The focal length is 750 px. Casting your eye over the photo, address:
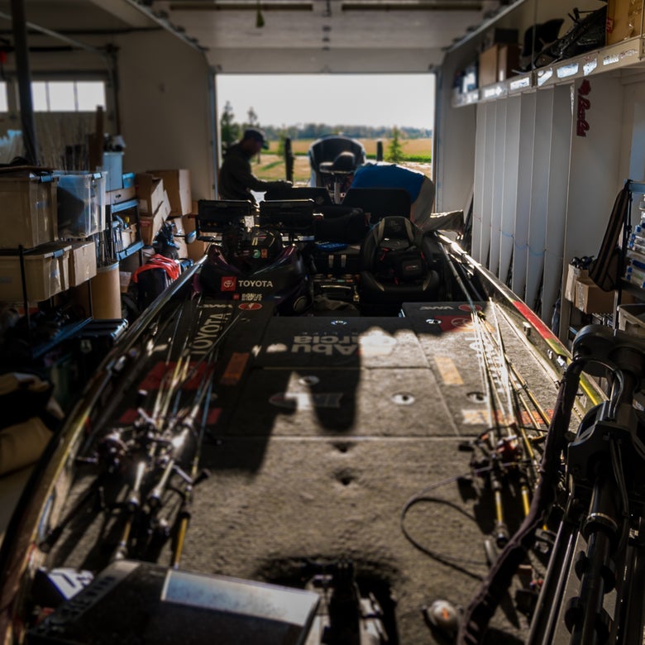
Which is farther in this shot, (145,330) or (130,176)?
(130,176)

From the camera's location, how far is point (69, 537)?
1.17 m

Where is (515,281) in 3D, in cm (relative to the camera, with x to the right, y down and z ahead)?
(173, -37, 675)

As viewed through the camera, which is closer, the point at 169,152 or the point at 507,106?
the point at 507,106

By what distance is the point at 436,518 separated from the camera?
124 cm

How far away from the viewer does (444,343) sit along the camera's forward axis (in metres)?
1.96

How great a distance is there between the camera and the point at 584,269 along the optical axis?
490 centimetres

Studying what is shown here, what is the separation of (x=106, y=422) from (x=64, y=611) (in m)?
0.35

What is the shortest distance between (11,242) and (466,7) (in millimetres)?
5228

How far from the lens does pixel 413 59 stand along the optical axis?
984 centimetres

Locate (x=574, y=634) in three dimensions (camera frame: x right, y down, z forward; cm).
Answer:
(36, 44, 107)

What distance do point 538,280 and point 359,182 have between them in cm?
172

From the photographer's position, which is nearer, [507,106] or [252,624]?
[252,624]

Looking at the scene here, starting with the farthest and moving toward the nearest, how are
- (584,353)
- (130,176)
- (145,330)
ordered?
(130,176) → (145,330) → (584,353)

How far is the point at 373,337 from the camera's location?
1.96 metres

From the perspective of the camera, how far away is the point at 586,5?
20.4 ft

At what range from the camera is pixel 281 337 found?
199cm

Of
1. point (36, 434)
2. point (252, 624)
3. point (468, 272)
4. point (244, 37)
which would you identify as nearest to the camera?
point (252, 624)

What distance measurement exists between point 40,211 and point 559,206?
12.3 ft

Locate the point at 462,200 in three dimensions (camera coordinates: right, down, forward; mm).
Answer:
(1918, -1669, 10281)

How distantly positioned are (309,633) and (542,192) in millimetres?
5809

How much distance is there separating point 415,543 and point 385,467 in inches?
6.6

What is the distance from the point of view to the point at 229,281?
331 centimetres
